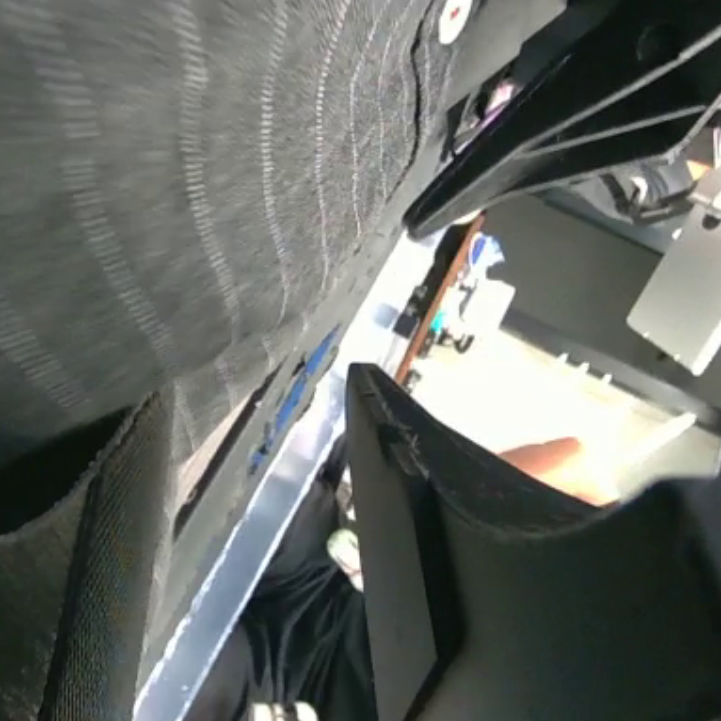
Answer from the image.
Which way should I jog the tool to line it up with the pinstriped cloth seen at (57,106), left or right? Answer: Left.
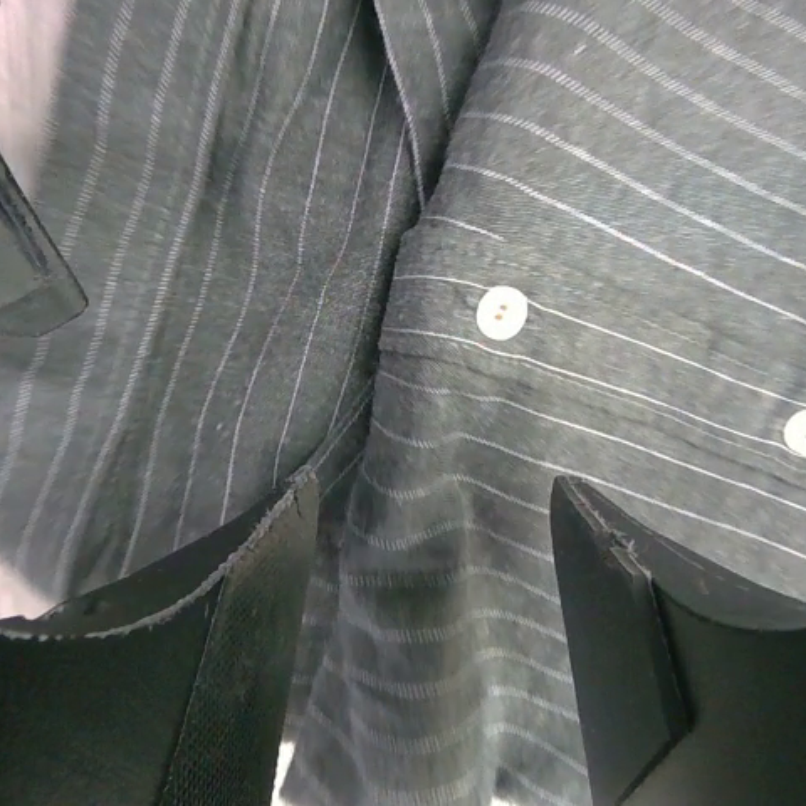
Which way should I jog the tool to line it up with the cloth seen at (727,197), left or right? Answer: Right.
